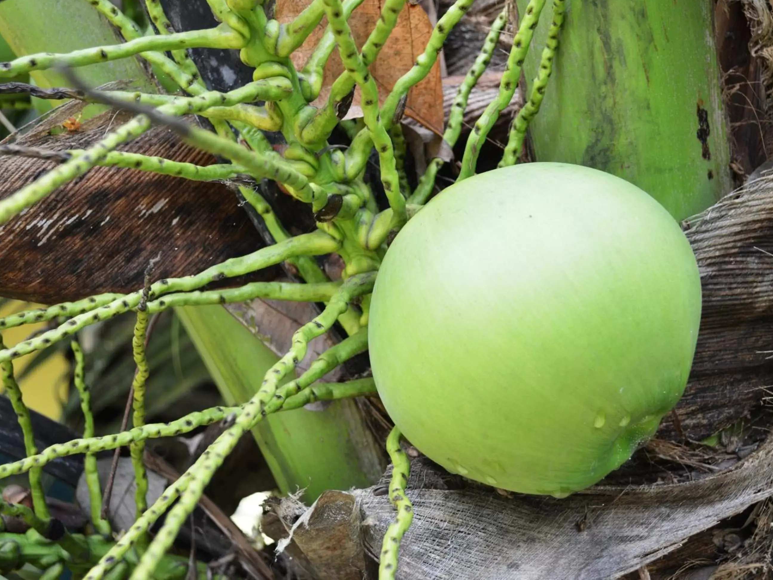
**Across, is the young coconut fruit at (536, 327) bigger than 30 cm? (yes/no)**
no

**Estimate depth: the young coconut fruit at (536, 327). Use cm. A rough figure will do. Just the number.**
67

